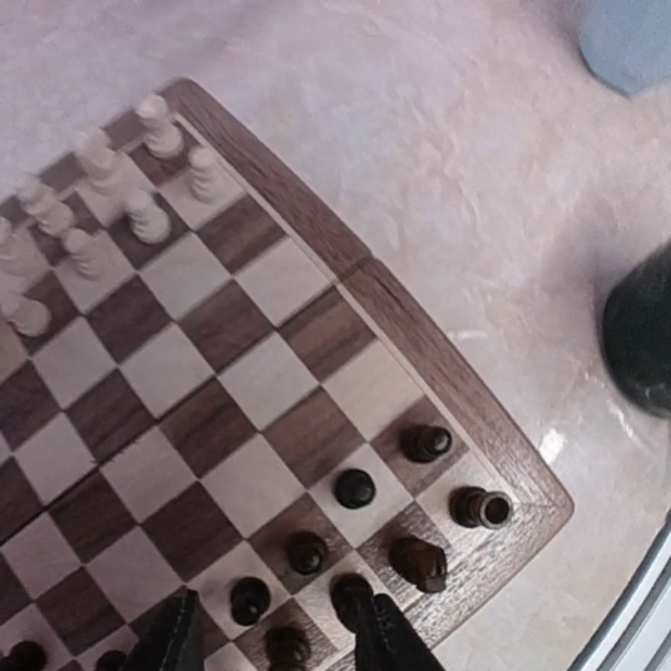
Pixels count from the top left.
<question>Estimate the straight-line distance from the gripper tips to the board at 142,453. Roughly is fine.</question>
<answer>About 124 mm</answer>
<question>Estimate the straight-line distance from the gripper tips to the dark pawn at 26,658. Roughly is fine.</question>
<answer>About 150 mm</answer>
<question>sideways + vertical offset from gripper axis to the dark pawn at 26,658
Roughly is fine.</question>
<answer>102 mm to the left, then 102 mm down</answer>
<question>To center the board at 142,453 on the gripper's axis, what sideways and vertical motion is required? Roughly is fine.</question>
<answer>53 mm to the left, then 38 mm down</answer>
